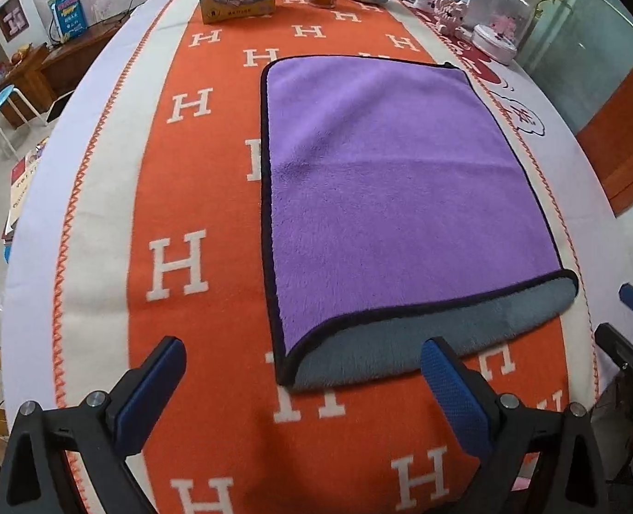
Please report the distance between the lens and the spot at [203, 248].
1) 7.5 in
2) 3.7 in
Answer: 1)
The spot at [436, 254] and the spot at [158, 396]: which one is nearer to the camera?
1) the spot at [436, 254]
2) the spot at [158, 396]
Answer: 2)
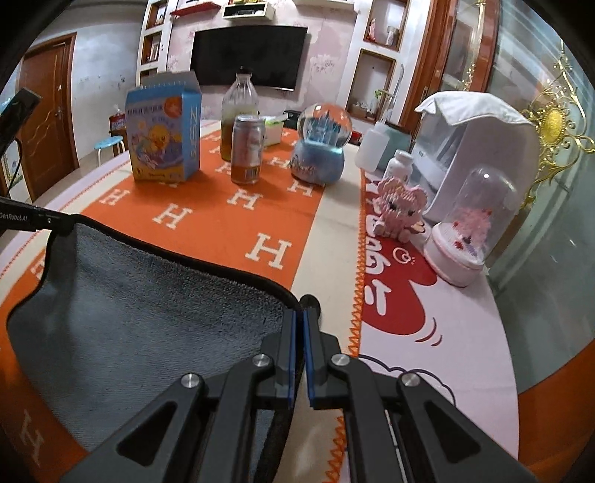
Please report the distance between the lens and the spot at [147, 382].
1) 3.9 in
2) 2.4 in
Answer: 1)
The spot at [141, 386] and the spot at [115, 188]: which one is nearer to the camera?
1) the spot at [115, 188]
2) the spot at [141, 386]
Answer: 2)
